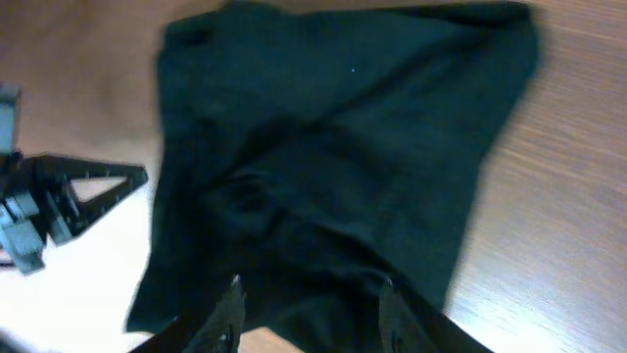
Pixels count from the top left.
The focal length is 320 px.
Q1. Side of the fabric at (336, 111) with respect to the end effector: left or right? Use a full sentence.
A1. To reach the fabric, the hand has to go right.

Q2. Advance the TCP 32 cm along its approach direction: would it remain short of the fabric?
A2. No.

